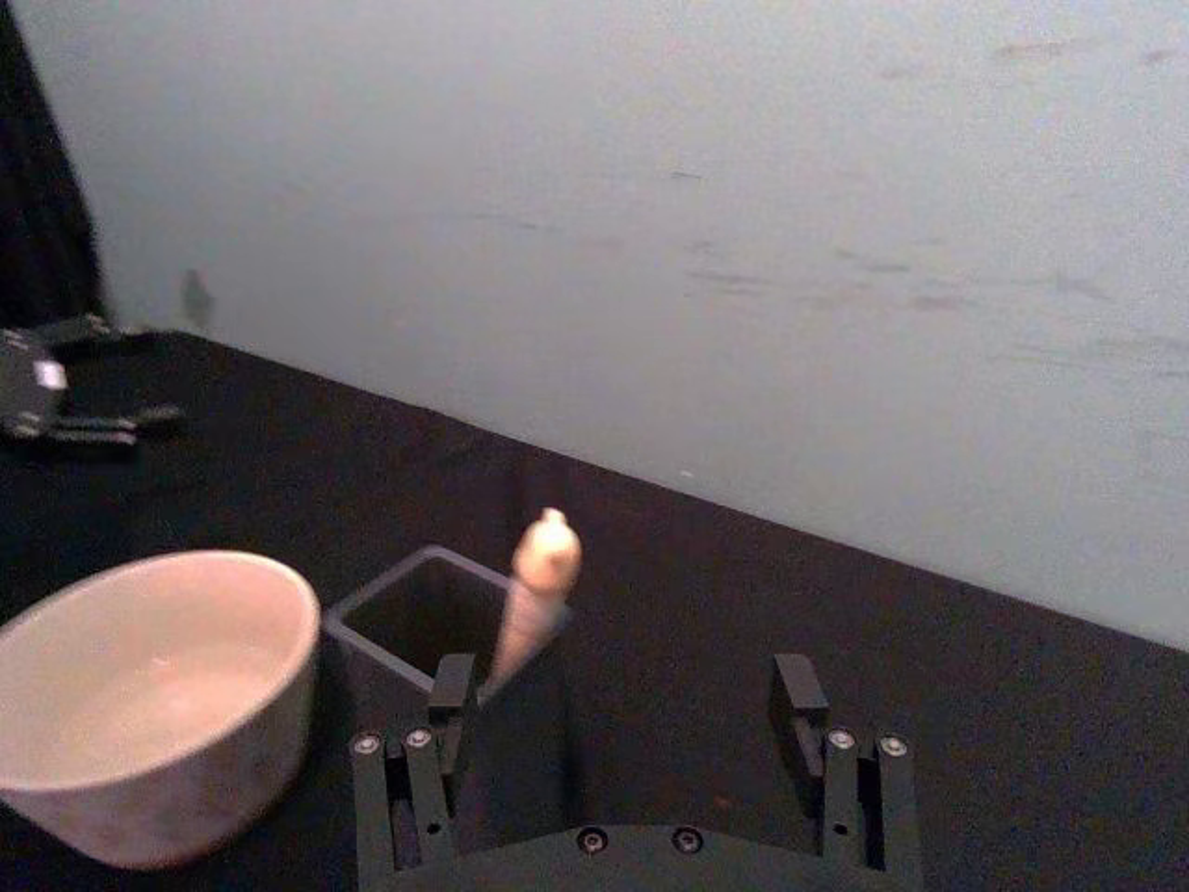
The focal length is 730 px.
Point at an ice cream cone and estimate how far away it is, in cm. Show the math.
Location: (535, 595)
Edge pixels: (506, 602), (564, 614)
Size in pixels = sqrt((564 - 506)**2 + (614 - 602)**2) = 59 px
Real size ~ 1.8 cm
Depth = focal length * real size / size in pixels = 730 * 1.8 / 59 = 22.3 cm
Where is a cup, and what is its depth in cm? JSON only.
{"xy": [151, 697], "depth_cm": 34.1}
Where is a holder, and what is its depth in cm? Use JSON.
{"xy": [413, 614], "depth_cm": 26.1}
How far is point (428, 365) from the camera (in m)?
0.650
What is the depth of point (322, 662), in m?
0.380
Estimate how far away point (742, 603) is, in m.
0.422
